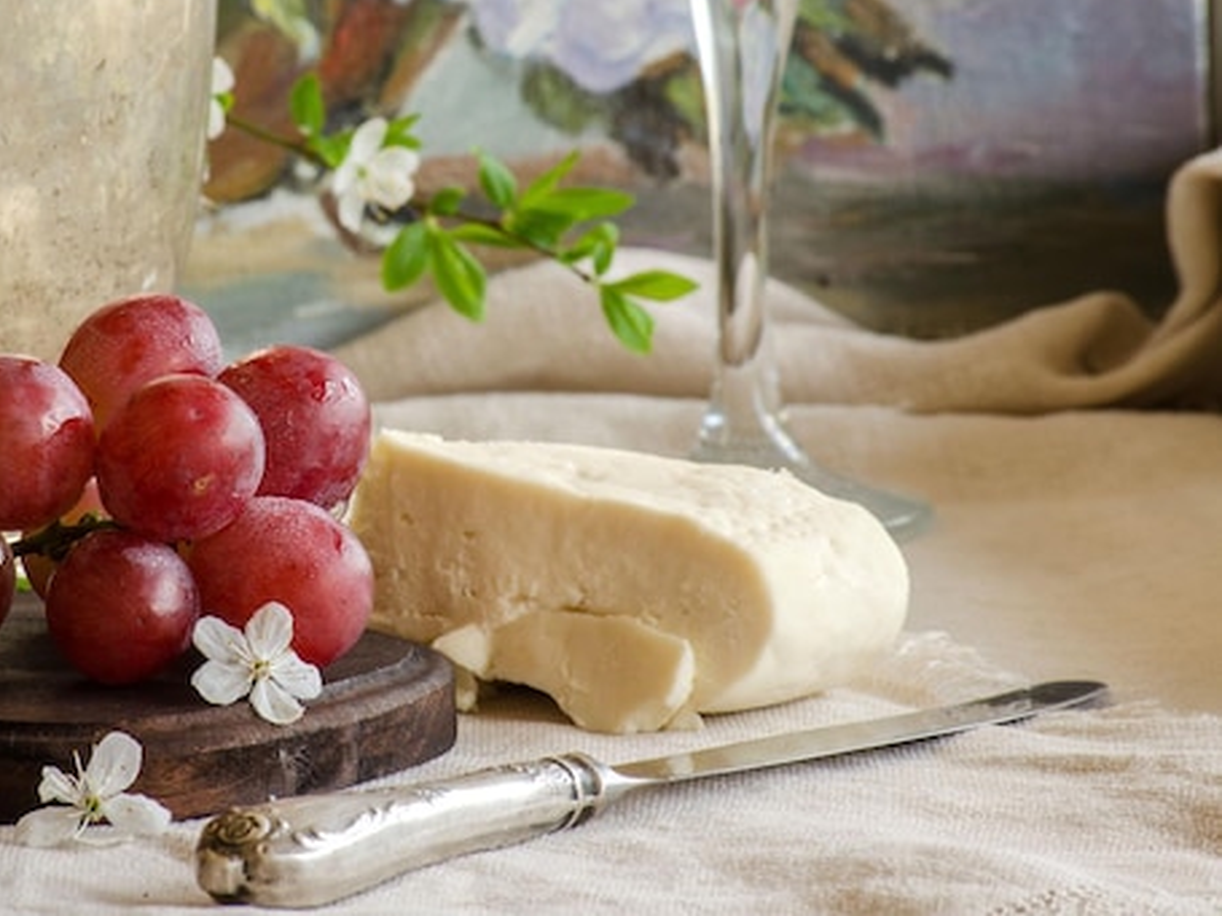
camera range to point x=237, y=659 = 526 mm
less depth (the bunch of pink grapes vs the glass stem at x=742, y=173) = the bunch of pink grapes
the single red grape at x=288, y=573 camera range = 535 mm
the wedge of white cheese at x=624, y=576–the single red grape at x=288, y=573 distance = 62 mm
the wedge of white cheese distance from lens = 570 mm
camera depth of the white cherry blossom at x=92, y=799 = 503 mm
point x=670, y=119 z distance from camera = 914 mm
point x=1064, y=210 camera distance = 922 mm
